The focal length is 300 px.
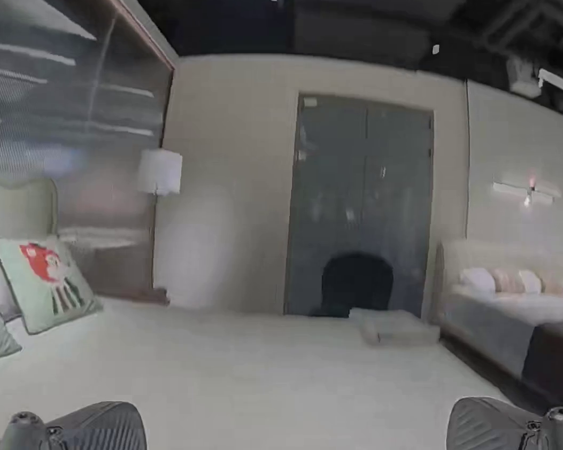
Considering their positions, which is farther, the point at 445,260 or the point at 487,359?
the point at 445,260

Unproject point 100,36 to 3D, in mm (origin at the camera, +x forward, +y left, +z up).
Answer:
(1710, 1322, 1398)

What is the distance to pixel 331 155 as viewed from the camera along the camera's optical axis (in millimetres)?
2937

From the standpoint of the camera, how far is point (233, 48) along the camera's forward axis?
9.938 feet

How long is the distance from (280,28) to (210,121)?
132.5cm

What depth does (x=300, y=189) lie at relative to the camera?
294.1cm

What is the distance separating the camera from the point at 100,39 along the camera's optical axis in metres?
1.722

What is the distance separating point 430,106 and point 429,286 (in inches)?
76.15

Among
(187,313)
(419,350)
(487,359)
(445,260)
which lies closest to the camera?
(419,350)

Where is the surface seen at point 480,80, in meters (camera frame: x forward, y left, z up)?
(2.892, -2.319, 1.817)

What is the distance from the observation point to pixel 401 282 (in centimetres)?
288.2

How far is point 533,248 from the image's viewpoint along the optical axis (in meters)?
2.670

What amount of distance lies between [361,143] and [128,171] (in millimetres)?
2200

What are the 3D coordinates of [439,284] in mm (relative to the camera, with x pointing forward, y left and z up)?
(2692, -1555, -558)

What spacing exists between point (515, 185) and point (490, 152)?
0.494 metres

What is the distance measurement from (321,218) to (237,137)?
1167 millimetres

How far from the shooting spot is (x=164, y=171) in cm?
221.3

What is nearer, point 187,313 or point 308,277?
point 187,313

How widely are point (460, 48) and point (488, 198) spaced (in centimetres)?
190.0

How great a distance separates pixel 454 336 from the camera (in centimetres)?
229.9

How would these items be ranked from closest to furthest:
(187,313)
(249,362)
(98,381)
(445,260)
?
1. (98,381)
2. (249,362)
3. (187,313)
4. (445,260)

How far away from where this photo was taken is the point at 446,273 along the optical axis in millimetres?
2614

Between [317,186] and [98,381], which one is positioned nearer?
[98,381]
